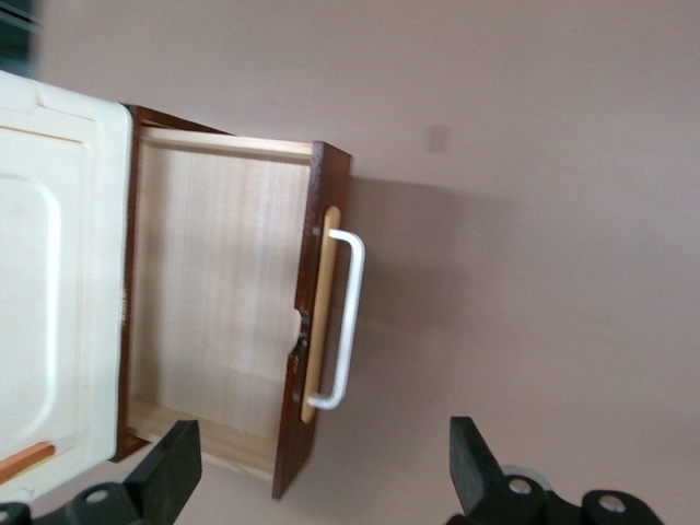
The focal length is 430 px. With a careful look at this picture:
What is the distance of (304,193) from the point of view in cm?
39.6

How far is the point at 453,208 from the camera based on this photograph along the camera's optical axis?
48.2cm

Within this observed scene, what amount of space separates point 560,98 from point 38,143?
0.466 metres

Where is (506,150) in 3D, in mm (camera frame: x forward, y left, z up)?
(456, -166, 127)

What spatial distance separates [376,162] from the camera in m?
0.506

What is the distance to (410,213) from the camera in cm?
49.9

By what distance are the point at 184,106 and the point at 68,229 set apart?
316 mm

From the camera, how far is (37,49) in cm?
66.7

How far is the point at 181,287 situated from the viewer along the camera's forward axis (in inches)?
17.87

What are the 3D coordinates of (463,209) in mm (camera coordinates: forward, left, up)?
(479, -124, 67)

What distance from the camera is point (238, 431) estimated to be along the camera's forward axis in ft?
1.500

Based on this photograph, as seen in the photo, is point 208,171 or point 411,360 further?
point 411,360

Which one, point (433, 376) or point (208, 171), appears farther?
point (433, 376)

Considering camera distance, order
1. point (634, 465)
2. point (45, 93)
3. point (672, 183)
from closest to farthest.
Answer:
point (45, 93)
point (672, 183)
point (634, 465)

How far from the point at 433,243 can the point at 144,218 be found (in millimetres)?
313

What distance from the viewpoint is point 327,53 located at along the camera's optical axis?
509 millimetres

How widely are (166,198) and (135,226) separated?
0.056m

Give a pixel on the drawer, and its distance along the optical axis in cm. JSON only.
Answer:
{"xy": [219, 328], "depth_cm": 44.8}
